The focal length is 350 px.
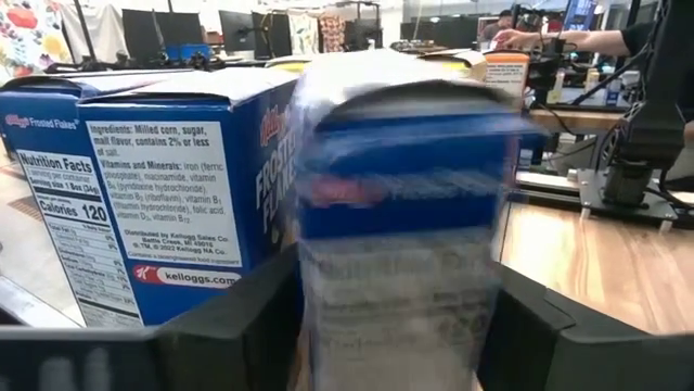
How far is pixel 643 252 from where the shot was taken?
496 mm

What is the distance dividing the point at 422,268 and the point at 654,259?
586mm

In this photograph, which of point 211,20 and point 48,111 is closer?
point 48,111

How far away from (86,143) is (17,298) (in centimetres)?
10.6

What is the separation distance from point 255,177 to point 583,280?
48.7cm

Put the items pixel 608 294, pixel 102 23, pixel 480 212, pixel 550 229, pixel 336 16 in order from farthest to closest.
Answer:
pixel 336 16 > pixel 102 23 > pixel 550 229 > pixel 608 294 > pixel 480 212

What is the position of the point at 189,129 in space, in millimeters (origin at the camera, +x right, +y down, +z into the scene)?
(-40, -17, 86)

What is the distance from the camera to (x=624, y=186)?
58.1 cm

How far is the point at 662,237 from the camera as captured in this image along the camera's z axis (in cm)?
53.2

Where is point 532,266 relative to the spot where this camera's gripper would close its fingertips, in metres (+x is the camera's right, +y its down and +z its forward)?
(0.239, 0.073, 0.363)

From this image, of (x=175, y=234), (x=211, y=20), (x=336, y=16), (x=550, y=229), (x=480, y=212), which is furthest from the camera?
(x=336, y=16)

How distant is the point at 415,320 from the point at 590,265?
513 mm

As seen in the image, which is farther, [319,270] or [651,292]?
[651,292]

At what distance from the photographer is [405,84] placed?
2.41 inches

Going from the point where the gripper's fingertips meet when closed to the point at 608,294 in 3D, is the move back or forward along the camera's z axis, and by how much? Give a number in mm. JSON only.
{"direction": "forward", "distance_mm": 305}

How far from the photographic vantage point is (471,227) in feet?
0.209

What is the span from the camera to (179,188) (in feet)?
0.311

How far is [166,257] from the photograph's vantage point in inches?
4.23

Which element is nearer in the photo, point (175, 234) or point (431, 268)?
point (431, 268)

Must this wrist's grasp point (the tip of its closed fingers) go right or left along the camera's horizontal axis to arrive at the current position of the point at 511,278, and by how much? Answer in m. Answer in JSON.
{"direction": "right", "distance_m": 0.027}

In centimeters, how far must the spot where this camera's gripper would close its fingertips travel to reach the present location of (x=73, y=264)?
12.3

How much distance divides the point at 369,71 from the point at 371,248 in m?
0.037

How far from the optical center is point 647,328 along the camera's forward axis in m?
0.365

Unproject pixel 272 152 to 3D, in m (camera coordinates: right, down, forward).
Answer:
(-0.023, -0.013, 0.104)

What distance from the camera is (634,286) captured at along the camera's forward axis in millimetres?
428

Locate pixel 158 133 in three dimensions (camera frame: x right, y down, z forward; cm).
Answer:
(-4.9, -1.7, 9.0)

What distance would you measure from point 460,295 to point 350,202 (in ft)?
0.098
